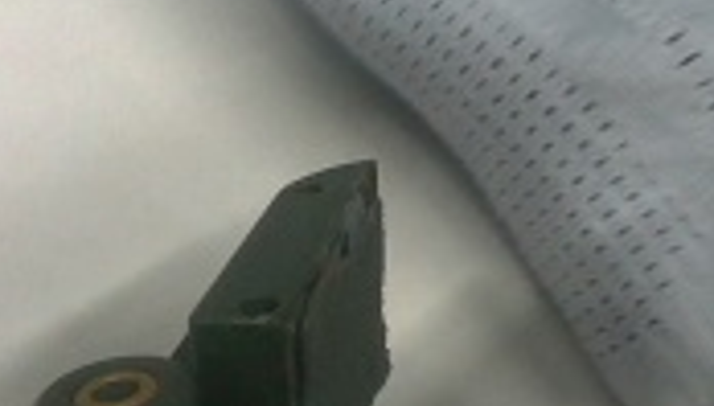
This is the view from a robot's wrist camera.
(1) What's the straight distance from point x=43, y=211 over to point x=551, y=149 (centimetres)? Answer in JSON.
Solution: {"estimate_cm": 7.7}
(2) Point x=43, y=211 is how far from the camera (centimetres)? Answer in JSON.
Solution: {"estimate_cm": 13.9}
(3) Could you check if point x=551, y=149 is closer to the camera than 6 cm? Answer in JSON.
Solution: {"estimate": false}
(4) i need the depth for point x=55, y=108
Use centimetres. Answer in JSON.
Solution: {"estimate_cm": 14.7}
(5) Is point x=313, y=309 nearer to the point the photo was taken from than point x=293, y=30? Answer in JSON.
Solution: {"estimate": true}
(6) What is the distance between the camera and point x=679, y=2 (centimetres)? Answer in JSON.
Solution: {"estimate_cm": 14.0}
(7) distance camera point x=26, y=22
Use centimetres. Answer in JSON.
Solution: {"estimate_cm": 15.2}
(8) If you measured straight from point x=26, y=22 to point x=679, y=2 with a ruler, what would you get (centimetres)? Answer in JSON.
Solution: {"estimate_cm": 10.5}
